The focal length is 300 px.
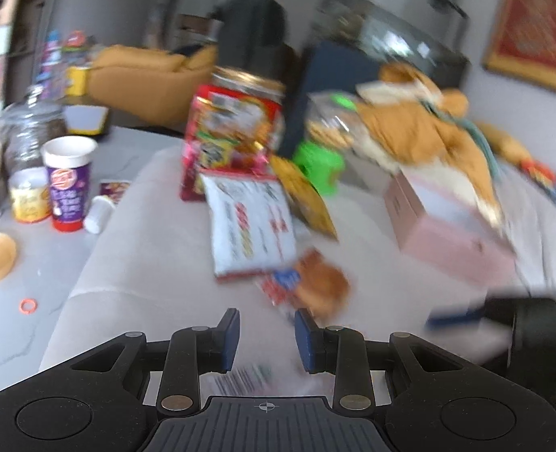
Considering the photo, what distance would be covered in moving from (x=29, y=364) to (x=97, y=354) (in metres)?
0.249

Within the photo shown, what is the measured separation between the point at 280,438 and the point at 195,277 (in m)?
0.188

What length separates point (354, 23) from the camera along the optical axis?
4.700ft

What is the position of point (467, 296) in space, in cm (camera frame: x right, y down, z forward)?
(25.8, 9.1, 34.4)

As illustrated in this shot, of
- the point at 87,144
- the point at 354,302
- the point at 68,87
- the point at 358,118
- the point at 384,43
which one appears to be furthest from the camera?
the point at 68,87

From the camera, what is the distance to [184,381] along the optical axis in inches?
2.59

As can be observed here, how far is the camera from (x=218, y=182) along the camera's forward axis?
0.854 feet

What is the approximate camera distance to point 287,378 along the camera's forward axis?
175 mm

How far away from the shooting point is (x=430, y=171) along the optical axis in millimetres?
936

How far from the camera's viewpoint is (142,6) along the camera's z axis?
311.3 cm

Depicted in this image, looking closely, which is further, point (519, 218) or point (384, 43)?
point (384, 43)

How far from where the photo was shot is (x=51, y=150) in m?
0.326

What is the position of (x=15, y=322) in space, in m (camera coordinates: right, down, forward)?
(-0.288, 0.101, 0.226)

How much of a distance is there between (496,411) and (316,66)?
165.4 centimetres

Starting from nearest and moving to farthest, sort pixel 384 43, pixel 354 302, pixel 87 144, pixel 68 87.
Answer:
pixel 354 302 → pixel 87 144 → pixel 384 43 → pixel 68 87

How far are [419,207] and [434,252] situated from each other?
6.5 centimetres

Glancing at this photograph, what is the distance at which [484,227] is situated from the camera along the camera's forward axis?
0.475 m

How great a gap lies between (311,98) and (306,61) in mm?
226

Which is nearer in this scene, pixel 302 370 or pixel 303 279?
pixel 302 370

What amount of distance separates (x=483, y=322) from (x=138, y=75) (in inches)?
60.75

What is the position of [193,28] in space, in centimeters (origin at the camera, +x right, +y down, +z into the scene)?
(-142.6, -346.7, 432.7)

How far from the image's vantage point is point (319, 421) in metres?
0.053

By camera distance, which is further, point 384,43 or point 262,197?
point 384,43
